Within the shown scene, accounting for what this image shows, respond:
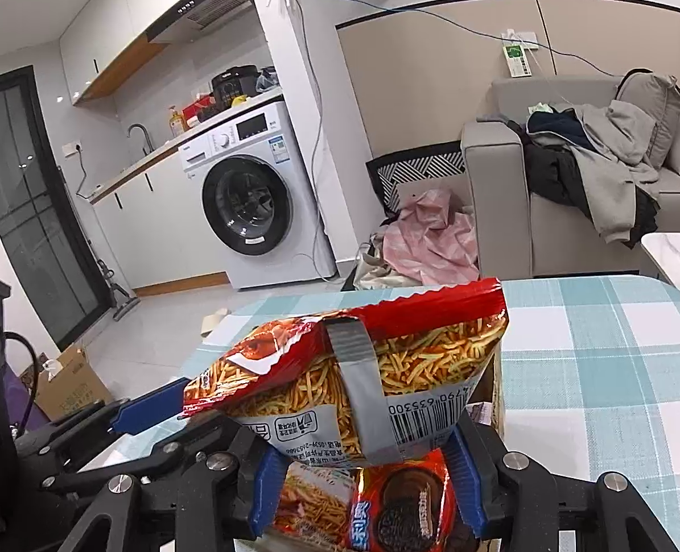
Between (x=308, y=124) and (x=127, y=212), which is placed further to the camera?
(x=127, y=212)

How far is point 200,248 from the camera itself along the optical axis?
205.0cm

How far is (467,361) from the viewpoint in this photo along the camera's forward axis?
0.252ft

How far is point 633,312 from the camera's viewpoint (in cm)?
31.1

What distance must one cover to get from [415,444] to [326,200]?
1.59 meters

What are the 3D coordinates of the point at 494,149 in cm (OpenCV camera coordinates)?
(50.5, -43.4, 103.4)

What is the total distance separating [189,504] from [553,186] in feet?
4.03

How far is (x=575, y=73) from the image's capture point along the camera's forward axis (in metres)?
1.33

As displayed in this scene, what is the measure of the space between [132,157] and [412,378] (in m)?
3.15

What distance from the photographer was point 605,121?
3.204 feet

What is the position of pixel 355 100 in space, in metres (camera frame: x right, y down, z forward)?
(0.071, -1.001, 1.805)

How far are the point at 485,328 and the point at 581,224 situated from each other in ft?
4.00

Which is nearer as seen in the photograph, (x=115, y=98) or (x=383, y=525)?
(x=383, y=525)

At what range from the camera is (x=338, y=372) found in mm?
84

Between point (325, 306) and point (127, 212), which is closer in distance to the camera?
point (325, 306)

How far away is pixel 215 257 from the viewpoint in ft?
6.71

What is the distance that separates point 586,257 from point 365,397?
51.38 inches

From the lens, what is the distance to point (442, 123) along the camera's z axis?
1.77 m

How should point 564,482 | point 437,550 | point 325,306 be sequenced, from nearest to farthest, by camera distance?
point 564,482 < point 437,550 < point 325,306

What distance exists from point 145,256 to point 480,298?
2662mm

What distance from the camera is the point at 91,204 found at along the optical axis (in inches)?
88.75

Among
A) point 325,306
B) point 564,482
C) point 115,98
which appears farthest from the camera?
point 115,98

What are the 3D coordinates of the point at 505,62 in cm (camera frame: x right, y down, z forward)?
(84.6, -117.5, 145.9)
